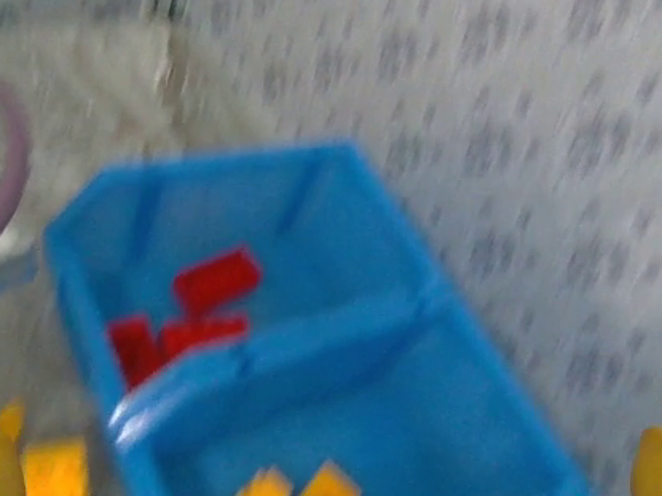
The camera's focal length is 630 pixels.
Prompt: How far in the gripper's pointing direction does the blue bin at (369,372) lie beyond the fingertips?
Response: 31.1 centimeters

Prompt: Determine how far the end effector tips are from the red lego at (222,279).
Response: 39.9 centimeters

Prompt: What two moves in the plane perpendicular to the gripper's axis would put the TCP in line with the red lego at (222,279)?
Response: 7.8 centimeters left and 17.3 centimeters down

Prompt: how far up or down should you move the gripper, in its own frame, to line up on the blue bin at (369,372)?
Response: 23.0 centimeters down

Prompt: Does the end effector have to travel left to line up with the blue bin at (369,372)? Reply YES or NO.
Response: NO

